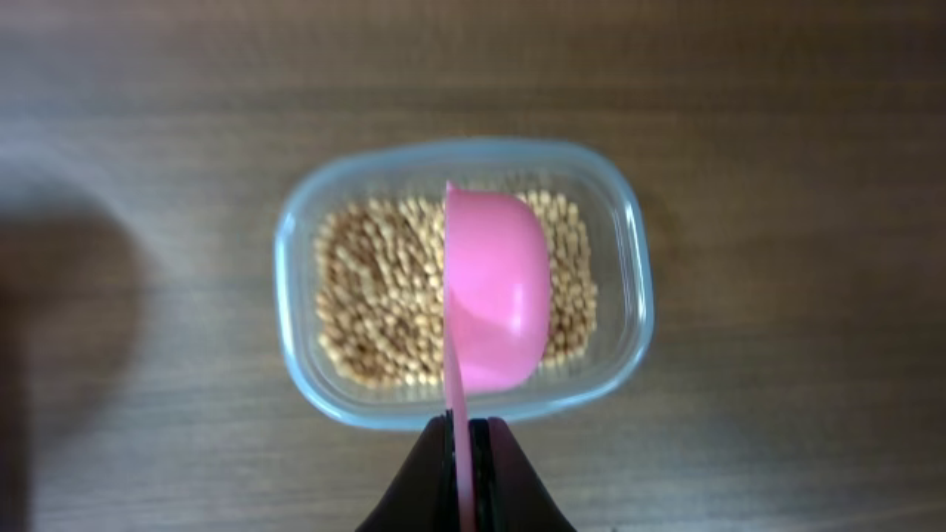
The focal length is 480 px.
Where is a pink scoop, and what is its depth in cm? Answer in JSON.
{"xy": [497, 280], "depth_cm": 14.0}
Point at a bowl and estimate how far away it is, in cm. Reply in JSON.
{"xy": [504, 164], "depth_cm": 21.4}
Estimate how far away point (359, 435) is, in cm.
26.2
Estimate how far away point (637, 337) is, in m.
0.21
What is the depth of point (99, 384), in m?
0.25
